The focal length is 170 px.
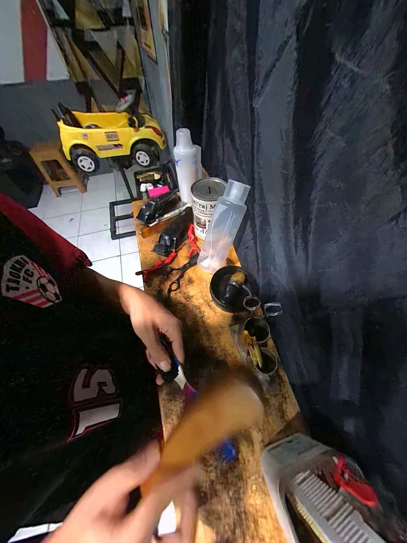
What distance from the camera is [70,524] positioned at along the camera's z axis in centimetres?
15.4

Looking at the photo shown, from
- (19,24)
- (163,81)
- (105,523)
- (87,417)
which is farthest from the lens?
(19,24)

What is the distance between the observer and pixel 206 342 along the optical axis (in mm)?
348

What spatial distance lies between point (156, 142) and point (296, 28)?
143.4 centimetres

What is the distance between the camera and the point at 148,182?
1.167 m

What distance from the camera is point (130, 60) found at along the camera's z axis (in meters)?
1.662

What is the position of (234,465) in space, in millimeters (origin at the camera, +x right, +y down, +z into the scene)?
(46, 285, 252)

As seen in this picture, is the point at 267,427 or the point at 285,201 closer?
the point at 267,427

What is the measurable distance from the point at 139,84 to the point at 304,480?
2.724 metres

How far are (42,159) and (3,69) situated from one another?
2.121ft

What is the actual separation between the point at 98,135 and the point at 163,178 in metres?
0.509

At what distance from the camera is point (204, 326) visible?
14.35 inches

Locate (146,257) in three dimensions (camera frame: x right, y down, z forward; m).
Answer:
(-0.156, -0.037, 0.464)

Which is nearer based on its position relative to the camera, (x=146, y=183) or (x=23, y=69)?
(x=146, y=183)

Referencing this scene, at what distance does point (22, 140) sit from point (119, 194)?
0.963 meters

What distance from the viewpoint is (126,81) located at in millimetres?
1836

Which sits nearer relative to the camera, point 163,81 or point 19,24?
point 163,81

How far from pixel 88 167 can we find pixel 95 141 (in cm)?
17.2

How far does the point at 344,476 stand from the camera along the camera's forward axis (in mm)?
183

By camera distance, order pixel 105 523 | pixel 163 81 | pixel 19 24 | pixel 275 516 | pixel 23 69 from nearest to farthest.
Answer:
pixel 105 523
pixel 275 516
pixel 163 81
pixel 19 24
pixel 23 69

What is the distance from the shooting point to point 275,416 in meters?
0.281

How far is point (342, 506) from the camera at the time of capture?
16.6 centimetres

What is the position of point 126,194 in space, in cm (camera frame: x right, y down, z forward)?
(-96.7, -96.7, 214.1)
